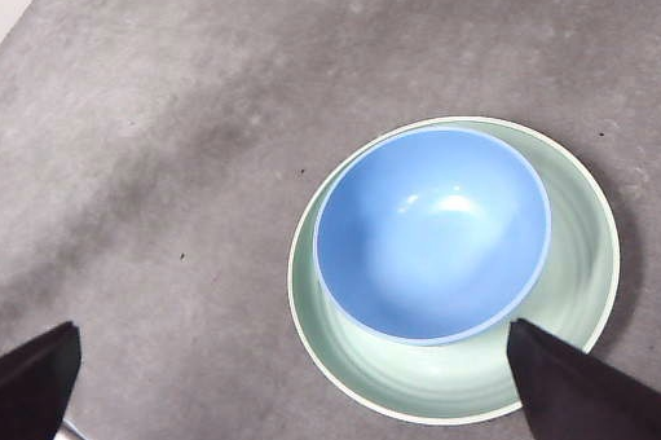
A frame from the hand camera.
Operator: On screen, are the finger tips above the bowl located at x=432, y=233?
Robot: no
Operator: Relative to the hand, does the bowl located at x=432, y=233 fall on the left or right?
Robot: right
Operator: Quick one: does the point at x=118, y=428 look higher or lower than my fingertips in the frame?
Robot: lower
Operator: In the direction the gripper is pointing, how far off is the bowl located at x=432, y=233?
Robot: 24.8 centimeters
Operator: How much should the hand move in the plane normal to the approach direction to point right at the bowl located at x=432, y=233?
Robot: 9.2 centimeters to the right and 8.9 centimeters down
